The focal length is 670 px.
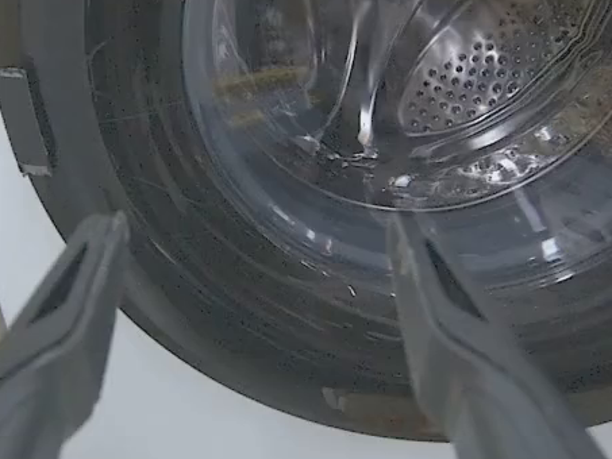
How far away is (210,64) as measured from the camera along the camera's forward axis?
37.6 centimetres

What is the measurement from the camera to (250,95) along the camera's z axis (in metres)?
0.394

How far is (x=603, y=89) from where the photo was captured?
399mm

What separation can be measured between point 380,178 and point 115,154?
171 millimetres

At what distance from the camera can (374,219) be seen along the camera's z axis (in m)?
0.441

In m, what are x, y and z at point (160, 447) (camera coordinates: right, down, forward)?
(-0.115, 0.170, 0.517)

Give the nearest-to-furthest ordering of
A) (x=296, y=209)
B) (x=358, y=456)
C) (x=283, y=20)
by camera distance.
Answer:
(x=283, y=20)
(x=296, y=209)
(x=358, y=456)

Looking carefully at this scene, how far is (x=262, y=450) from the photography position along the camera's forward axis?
1.683ft

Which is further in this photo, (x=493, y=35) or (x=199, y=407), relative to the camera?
(x=199, y=407)

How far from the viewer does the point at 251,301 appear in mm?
417

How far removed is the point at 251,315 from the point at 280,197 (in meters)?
0.077

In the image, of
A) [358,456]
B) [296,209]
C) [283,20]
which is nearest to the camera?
[283,20]

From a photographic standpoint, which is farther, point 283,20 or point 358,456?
point 358,456

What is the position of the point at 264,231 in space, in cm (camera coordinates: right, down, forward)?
(-2.8, 0.1, 42.3)

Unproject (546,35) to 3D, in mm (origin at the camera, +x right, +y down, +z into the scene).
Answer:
(140, -113, 384)

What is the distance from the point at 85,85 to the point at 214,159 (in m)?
0.093

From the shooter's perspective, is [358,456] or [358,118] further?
[358,456]

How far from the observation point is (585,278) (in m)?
0.407

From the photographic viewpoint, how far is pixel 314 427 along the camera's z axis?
1.628ft

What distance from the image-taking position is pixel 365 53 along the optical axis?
390mm

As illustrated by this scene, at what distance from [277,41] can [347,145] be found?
8.3 centimetres

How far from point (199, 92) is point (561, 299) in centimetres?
25.3

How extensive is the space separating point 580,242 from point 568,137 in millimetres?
67
